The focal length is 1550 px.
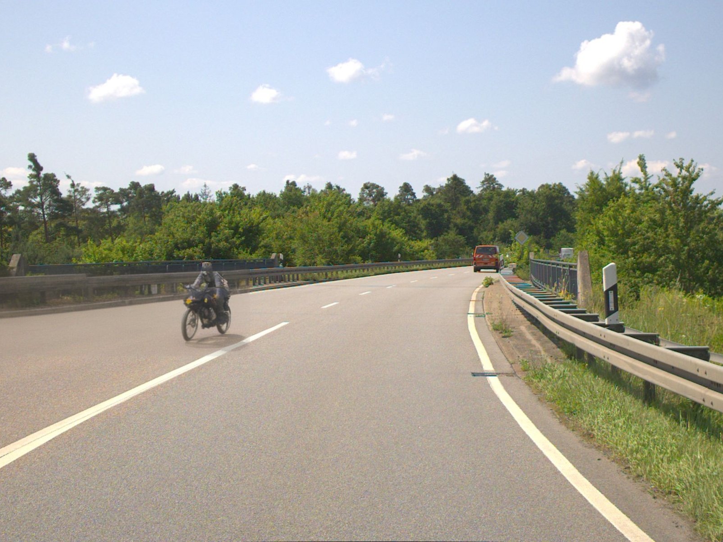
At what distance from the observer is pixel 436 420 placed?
13811mm

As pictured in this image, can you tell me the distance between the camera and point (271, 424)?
524 inches

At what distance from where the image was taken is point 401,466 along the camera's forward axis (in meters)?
10.8

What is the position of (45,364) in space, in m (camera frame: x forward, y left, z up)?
(19.59, 3.99, -1.17)

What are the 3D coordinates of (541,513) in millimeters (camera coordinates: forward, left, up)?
(8983, -1045, -1397)

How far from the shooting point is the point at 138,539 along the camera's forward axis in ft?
26.7

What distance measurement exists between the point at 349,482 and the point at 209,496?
986 millimetres

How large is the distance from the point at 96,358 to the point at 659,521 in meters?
13.2

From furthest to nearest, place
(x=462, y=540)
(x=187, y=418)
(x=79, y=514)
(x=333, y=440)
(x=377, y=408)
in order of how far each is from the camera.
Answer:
1. (x=377, y=408)
2. (x=187, y=418)
3. (x=333, y=440)
4. (x=79, y=514)
5. (x=462, y=540)

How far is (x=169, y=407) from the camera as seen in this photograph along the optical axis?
576 inches

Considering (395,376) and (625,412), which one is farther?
(395,376)

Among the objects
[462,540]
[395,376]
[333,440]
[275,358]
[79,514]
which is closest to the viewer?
[462,540]

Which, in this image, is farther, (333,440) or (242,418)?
(242,418)

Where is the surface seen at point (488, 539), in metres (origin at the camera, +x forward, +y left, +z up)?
(8.21, -0.68, -1.41)

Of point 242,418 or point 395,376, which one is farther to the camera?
point 395,376

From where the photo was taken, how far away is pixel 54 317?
31134 millimetres

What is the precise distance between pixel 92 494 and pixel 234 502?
938 mm

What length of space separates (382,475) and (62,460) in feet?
7.75

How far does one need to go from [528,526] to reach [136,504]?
2360mm

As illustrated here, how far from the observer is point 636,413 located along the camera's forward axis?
41.6 ft

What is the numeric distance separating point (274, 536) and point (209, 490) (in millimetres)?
1557

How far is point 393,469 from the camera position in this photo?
10661mm

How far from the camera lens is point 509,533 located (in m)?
8.29
